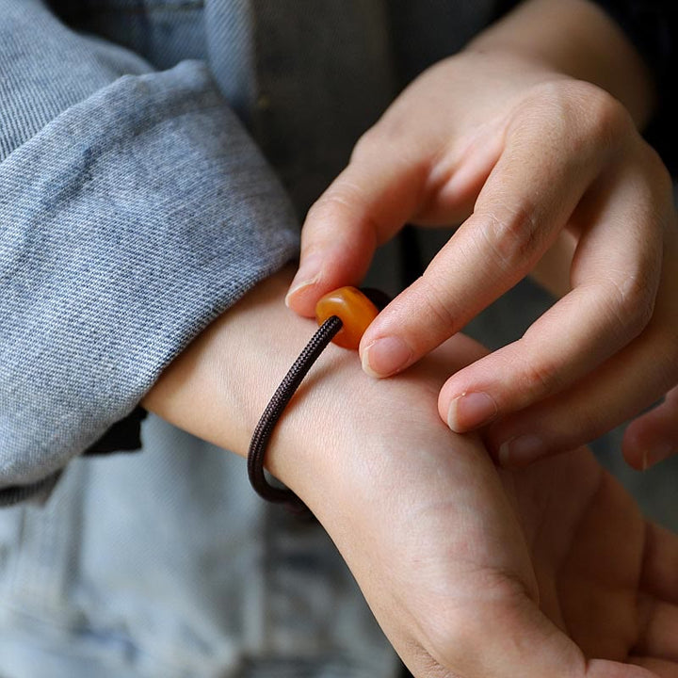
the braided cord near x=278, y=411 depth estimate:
0.30 m
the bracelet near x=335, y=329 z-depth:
0.30 m
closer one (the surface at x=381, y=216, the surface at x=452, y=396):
The surface at x=452, y=396
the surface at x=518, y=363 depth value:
0.29 m
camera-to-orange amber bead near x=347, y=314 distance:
0.30 m
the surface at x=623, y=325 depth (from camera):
0.29 m
